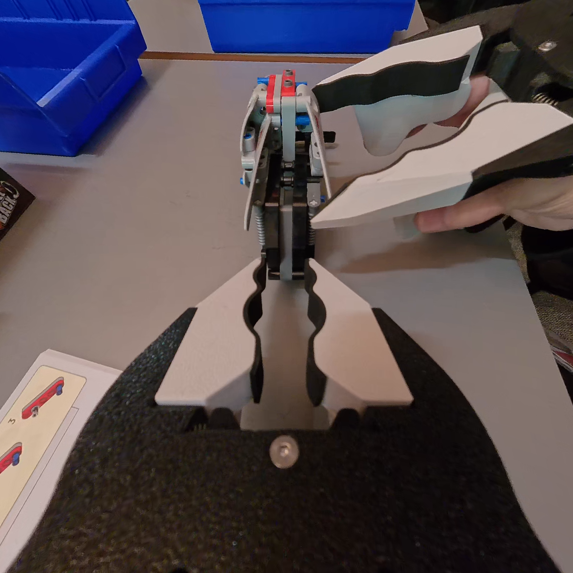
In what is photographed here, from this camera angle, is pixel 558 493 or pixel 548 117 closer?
pixel 548 117

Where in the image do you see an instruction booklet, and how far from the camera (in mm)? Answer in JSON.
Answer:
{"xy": [37, 418], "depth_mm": 146}

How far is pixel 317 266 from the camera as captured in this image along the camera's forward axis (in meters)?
0.12

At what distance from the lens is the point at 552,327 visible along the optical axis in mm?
935

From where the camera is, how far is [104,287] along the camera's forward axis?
7.37 inches

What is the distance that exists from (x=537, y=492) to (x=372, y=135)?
0.23m

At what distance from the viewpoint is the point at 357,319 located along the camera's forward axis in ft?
0.30

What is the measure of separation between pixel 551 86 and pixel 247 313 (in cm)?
15.7

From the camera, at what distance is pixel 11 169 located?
25.5cm

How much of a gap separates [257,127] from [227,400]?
14.6cm

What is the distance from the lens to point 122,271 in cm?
19.4

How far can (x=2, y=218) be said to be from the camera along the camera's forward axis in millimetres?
210

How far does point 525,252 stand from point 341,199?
19.2 cm

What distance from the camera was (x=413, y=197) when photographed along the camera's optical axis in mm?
100

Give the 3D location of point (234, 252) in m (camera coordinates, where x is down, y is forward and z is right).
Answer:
(-0.028, 0.200, -0.043)

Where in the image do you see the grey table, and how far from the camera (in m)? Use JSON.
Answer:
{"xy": [124, 248], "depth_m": 0.205}

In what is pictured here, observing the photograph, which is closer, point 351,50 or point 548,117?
point 548,117

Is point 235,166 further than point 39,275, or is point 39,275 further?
point 235,166

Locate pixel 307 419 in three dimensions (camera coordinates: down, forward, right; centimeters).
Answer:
(7.9, 14.3, 1.2)
